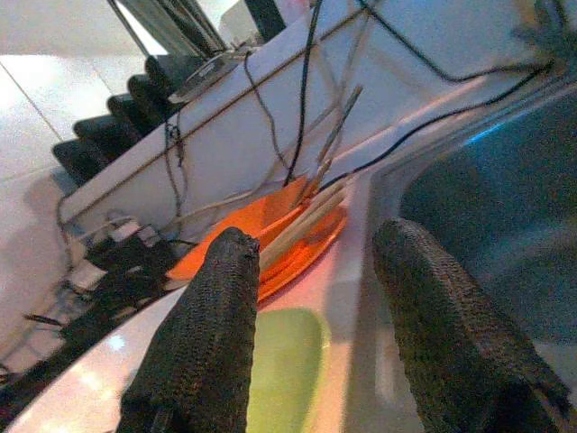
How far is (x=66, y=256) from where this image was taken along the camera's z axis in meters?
0.720

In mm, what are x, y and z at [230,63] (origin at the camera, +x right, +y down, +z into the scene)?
(-87, -219, 515)

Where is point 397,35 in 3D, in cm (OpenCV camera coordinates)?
(12.5, -21.5, 42.6)

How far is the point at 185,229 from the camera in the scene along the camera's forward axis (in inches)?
27.04

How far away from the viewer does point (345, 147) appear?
0.557 metres

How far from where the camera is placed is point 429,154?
45.2 centimetres

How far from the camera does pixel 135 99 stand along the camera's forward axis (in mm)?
671

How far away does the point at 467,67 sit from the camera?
475 millimetres

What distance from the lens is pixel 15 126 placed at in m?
0.770

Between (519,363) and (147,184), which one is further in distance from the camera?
(147,184)

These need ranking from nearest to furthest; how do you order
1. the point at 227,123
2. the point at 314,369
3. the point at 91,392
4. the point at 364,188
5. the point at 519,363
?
1. the point at 519,363
2. the point at 314,369
3. the point at 91,392
4. the point at 364,188
5. the point at 227,123

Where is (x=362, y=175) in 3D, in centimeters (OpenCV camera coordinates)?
(10.4, -6.0, 52.8)

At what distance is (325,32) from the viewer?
0.481 m

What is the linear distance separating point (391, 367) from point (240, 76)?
1.534ft

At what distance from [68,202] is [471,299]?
0.822 metres

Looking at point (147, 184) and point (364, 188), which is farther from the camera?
point (147, 184)

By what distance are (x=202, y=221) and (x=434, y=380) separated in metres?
0.633

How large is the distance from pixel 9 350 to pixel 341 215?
60.8cm

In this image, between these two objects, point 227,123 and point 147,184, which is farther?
point 147,184

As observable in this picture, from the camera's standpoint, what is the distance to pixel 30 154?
76.8 centimetres

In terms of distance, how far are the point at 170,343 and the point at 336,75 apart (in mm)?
502

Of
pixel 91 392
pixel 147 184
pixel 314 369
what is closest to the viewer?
pixel 314 369

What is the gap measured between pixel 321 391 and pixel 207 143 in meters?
0.486
